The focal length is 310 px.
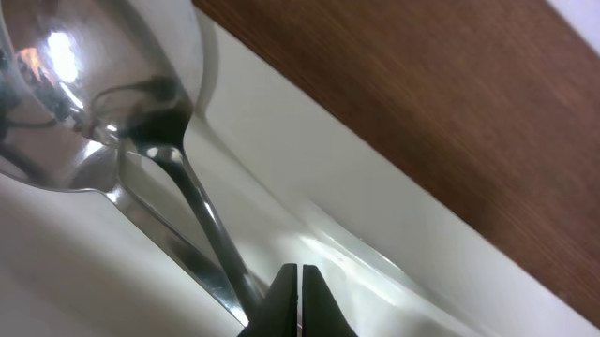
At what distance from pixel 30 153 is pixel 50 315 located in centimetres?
5.6

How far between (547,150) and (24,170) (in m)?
0.217

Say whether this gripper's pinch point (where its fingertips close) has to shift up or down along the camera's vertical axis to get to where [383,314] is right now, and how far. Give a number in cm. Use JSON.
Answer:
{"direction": "down", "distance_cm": 2.6}

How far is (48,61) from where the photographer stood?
0.316 feet

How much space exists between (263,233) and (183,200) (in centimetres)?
3.3

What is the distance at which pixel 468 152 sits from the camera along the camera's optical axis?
139mm

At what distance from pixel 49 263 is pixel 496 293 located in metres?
0.147

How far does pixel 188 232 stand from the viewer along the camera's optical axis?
0.115m

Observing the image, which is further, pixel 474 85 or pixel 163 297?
pixel 474 85

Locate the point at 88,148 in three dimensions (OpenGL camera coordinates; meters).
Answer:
(-0.072, 0.007, -0.104)

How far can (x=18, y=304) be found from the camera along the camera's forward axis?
0.104 m

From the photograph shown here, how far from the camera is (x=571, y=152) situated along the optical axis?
148 millimetres

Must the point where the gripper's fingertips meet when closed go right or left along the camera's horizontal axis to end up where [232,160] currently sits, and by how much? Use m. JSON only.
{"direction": "left", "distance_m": 0.024}

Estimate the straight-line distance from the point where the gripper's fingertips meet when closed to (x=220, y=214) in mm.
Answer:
39

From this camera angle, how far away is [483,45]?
14.4cm

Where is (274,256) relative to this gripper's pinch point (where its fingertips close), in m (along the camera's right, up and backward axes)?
(-0.009, 0.000, -0.024)

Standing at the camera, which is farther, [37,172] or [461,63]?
[461,63]

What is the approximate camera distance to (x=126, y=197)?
112mm

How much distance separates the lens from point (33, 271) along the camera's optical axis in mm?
106

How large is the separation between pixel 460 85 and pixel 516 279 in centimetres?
9.0

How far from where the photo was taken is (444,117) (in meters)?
0.138

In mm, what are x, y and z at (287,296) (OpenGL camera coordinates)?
(-2, -30, -71)

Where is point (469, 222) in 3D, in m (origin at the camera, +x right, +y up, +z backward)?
(0.078, -0.025, -0.138)

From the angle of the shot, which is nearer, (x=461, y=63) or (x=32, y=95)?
(x=32, y=95)

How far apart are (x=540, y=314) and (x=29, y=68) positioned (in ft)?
0.560
